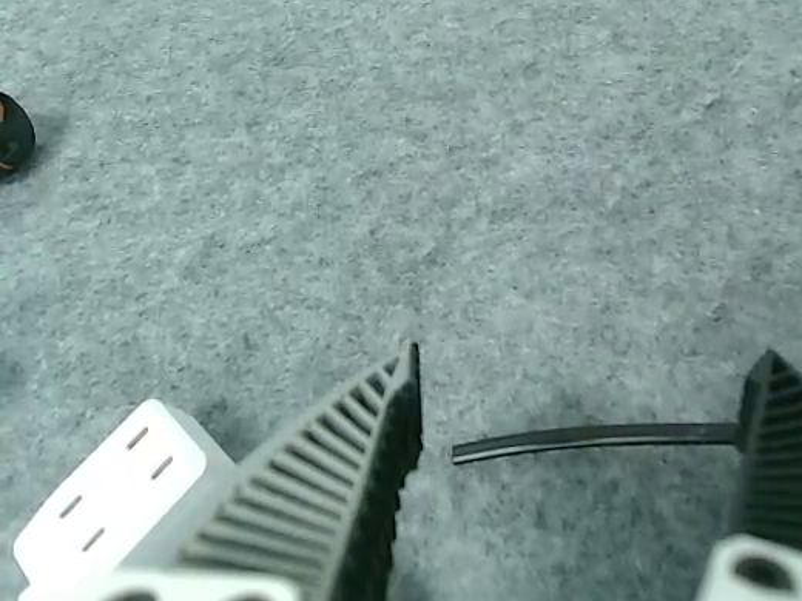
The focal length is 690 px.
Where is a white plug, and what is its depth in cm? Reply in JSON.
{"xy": [159, 473], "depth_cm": 17.5}
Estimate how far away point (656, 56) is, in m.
0.265
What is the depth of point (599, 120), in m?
0.250
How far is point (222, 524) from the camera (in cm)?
8.4
